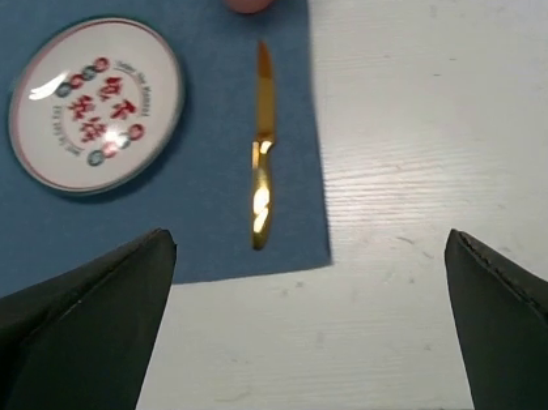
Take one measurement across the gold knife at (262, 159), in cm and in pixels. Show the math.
True span ≈ 20.3 cm
Edge pixels: (259, 248), (268, 49)
Span in pixels = √((268 - 259)² + (248 - 49)²) = 199 px
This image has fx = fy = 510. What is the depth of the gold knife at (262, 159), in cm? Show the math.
Depth = focal length · true span / span in pixels = 510 · 20.3 / 199 = 52.0 cm
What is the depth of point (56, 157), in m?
0.53
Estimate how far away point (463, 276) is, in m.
0.13
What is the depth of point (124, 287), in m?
0.12
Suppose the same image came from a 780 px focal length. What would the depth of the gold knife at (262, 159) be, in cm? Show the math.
Depth = focal length · true span / span in pixels = 780 · 20.3 / 199 = 79.6 cm
